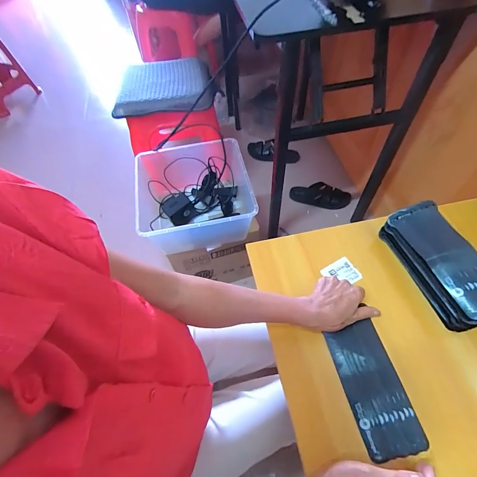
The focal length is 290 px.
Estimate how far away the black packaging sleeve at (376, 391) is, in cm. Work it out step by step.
Opposite edges: (349, 325), (402, 458)
Physical size ≈ 20.9 cm
Size in the image = sqrt((402 - 349)^2 + (458 - 325)^2) = 143 px
Depth = focal length * physical size / size in the image = 290 * 20.9 / 143 = 42.4 cm
